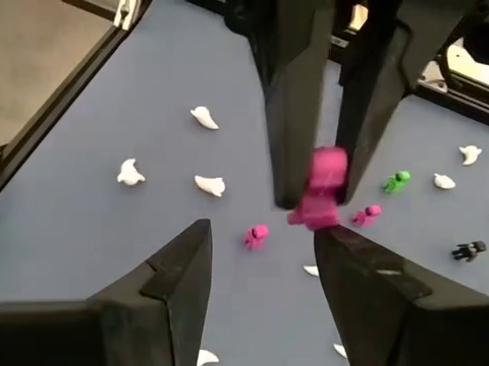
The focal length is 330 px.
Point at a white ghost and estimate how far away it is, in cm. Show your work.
Location: (202, 115)
Endpoints: (197, 107), (210, 128)
Size in pixels = √((210 − 197)² + (128 − 107)²) = 25 px
Actual size ≈ 2.9 cm
Distance = focal length × actual size ÷ size in pixels = 330 × 2.9 ÷ 25 = 38.3 cm
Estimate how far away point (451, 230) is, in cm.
38.2
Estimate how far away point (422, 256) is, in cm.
35.4
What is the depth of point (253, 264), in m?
0.305
